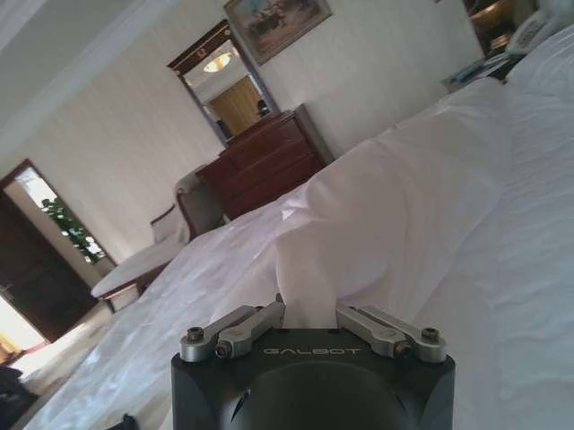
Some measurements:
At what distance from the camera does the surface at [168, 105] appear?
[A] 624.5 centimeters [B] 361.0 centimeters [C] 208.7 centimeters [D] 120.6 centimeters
B
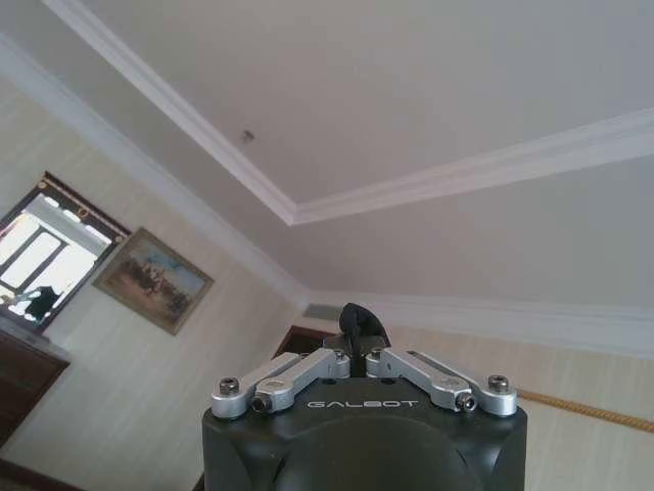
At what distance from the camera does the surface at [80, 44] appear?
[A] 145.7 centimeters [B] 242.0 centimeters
B
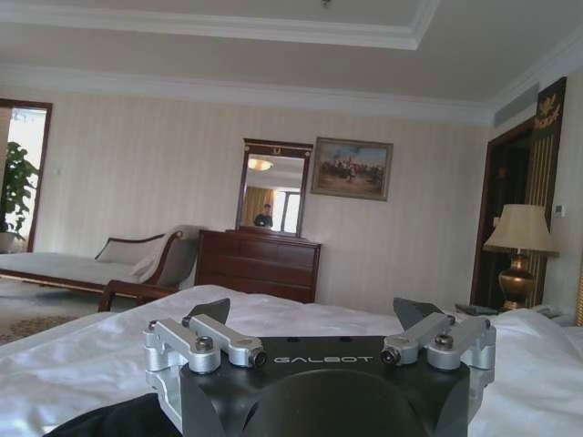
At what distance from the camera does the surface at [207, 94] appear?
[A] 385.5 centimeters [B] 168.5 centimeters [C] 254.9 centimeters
A
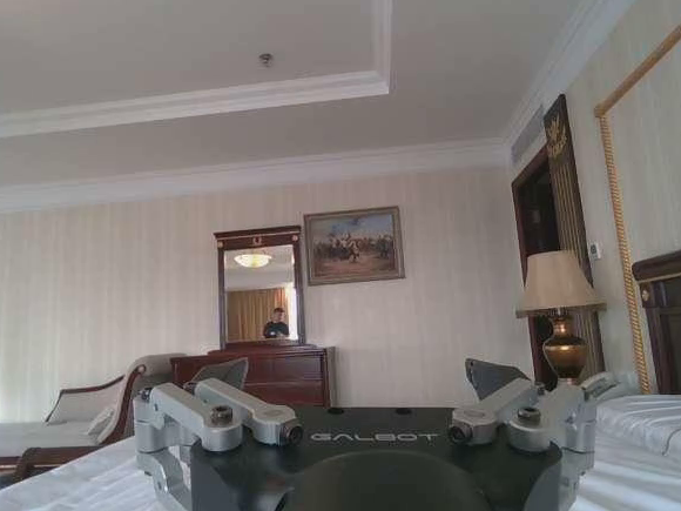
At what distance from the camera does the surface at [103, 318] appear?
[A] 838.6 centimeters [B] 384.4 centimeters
B
